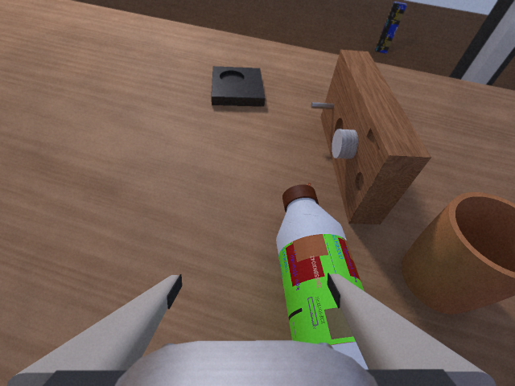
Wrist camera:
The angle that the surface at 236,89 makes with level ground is 0 degrees.
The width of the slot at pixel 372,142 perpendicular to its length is 0.9 centimetres.
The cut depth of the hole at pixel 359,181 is 0.4 centimetres.
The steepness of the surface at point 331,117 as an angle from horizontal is 90 degrees.
